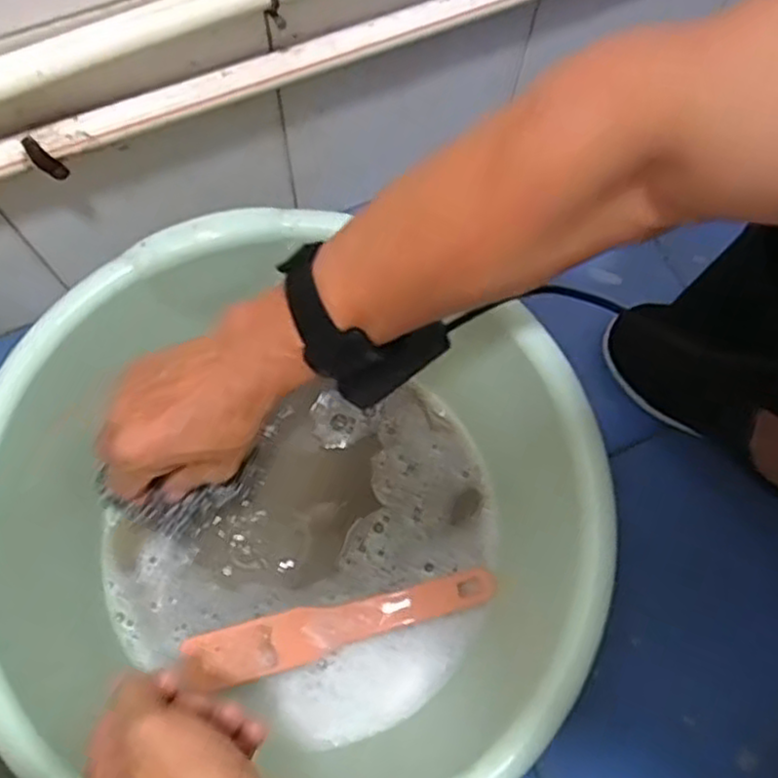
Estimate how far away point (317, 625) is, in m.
0.504
